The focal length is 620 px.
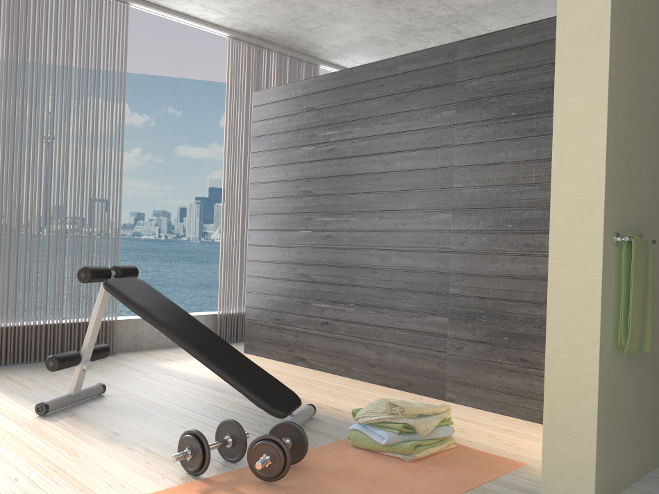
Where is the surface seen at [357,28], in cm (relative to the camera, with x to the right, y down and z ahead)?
(24, -186, 525)

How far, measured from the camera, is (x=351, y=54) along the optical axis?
5945mm

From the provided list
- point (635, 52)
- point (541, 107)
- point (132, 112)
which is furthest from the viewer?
point (132, 112)

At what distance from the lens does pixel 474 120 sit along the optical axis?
3.55 meters

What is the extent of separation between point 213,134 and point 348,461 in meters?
32.6

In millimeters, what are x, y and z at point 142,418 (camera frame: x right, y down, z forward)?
(-934, 856, 3093)

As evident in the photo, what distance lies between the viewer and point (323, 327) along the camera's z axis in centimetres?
440

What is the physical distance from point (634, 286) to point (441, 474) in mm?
1029

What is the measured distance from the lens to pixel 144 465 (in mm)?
2432

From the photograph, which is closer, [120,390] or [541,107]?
[541,107]

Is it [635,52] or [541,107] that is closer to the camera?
[635,52]

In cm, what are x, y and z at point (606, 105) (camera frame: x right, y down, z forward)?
(97, -50, 215)

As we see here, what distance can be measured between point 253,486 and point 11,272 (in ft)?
9.29

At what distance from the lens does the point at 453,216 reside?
3.64m

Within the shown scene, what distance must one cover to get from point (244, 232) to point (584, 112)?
12.5 feet

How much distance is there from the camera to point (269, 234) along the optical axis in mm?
4863

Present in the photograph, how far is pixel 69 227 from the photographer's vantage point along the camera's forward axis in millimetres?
4503

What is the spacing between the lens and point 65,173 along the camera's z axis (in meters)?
4.48

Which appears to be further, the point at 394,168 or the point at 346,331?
the point at 346,331

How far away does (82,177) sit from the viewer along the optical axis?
4.56 m

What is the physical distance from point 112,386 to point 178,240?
30370mm

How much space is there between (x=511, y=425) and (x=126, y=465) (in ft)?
6.20

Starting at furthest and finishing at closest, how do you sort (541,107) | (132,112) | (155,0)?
1. (132,112)
2. (155,0)
3. (541,107)
